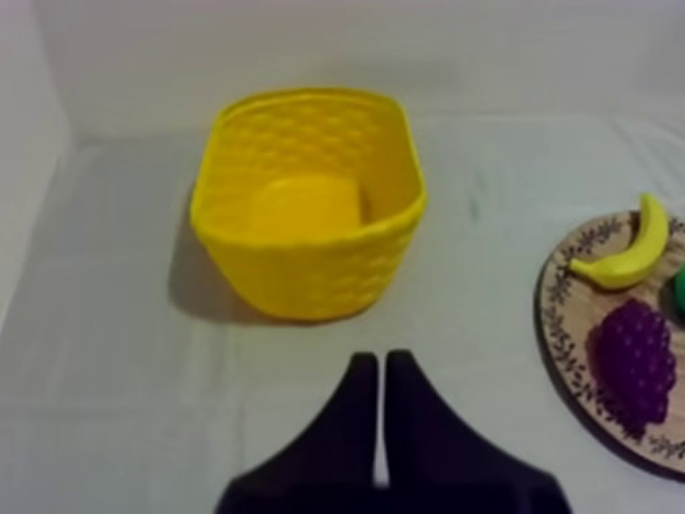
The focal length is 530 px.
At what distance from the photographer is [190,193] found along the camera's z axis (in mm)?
606

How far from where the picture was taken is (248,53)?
0.637 m

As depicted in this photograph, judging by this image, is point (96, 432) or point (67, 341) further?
point (67, 341)

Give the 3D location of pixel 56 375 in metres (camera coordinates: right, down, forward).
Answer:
(-0.271, 0.110, 0.438)

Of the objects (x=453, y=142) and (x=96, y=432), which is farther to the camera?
(x=453, y=142)

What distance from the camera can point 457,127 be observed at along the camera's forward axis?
0.688 metres

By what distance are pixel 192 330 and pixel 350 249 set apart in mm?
180

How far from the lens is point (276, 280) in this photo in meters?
0.418

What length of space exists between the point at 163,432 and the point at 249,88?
45.6 cm

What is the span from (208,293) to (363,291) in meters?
0.157

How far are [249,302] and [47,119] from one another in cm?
41.5

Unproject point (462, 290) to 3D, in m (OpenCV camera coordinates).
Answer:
(0.114, 0.032, 0.495)

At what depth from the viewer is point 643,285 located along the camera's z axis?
48.6cm

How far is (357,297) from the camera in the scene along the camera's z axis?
0.452 metres

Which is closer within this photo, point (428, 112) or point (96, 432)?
point (96, 432)

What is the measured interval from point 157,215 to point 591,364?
48.1 cm

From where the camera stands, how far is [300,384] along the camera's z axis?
1.414 ft

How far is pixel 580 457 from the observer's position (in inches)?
14.59

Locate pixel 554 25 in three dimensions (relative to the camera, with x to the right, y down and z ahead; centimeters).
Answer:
(28.1, -31.3, 62.1)

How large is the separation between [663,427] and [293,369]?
0.325m

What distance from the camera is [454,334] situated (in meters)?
0.462

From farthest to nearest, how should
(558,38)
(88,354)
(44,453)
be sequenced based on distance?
1. (558,38)
2. (88,354)
3. (44,453)

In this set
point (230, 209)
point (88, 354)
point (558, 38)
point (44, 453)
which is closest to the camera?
point (44, 453)
